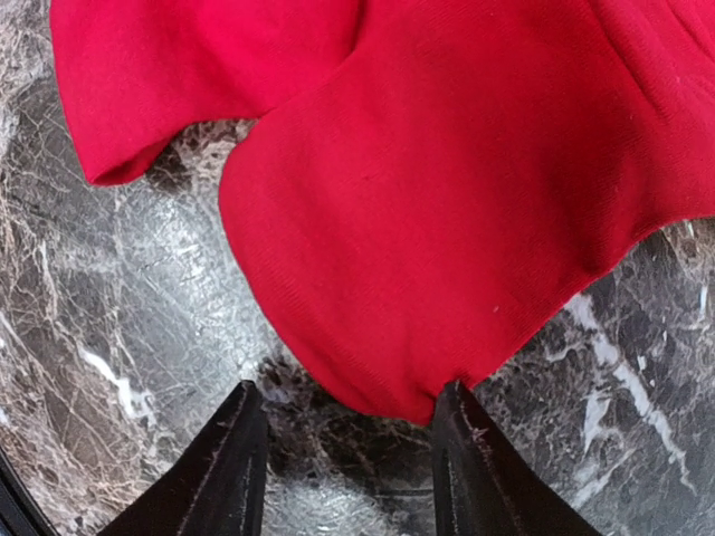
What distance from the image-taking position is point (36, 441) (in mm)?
98

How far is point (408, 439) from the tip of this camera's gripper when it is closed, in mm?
25

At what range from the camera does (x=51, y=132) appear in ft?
0.297

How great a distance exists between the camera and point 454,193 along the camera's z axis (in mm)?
80

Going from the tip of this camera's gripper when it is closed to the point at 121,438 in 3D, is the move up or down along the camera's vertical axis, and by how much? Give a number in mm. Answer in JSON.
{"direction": "down", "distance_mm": 22}

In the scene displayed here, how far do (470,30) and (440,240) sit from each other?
0.160ft

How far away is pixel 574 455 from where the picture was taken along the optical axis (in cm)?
9.3

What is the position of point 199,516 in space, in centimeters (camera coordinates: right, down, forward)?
(-1.9, 3.2, 4.0)

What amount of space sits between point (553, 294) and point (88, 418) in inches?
5.45

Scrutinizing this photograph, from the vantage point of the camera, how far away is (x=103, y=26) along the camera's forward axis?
0.066 meters

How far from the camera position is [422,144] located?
8.0 cm

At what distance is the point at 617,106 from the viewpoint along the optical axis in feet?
0.216

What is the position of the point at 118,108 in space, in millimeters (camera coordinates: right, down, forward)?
(-50, -35, 69)

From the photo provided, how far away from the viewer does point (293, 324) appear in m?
0.087

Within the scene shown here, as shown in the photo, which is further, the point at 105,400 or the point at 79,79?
the point at 105,400

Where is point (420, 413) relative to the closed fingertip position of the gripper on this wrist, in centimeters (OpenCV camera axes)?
(1.7, 0.6, 0.9)

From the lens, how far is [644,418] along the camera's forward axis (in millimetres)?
91

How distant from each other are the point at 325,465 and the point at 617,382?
0.088m

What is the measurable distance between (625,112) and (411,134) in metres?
0.051

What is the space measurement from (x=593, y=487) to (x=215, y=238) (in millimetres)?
139

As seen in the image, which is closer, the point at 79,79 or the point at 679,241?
the point at 79,79

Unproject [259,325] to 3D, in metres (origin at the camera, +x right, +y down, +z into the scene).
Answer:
(-0.021, 0.014, 0.092)

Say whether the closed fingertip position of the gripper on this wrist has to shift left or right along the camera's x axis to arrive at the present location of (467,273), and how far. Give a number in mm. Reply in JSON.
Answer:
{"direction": "right", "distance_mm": 26}

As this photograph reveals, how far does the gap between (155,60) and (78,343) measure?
83 mm

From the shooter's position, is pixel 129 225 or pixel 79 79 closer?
pixel 79 79
